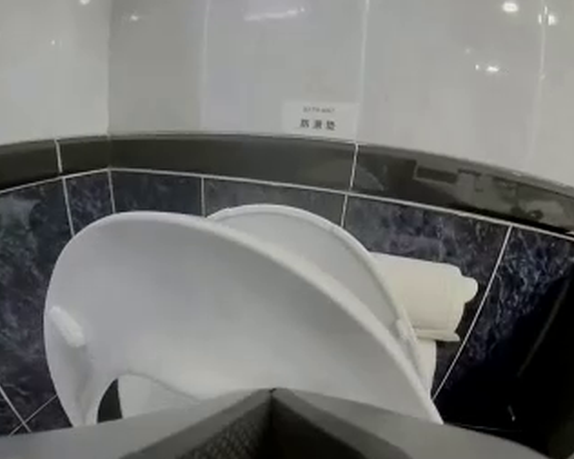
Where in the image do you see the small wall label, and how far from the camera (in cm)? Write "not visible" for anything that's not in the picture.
(316,117), 35.5 centimetres
